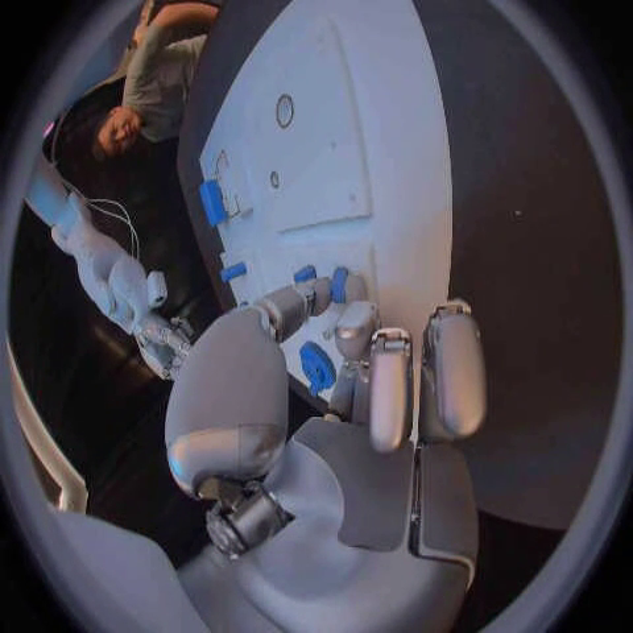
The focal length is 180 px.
Which sits closer to the camera, the small peg at pixel [340, 282] or the spot at pixel [408, 145], in this frame? -> the spot at pixel [408, 145]
How far away from the viewer does the spot at pixel [326, 199] sit (mm)? -> about 119 millimeters
Camera distance of the spot at pixel [305, 224] (mm)? -> about 143 millimeters
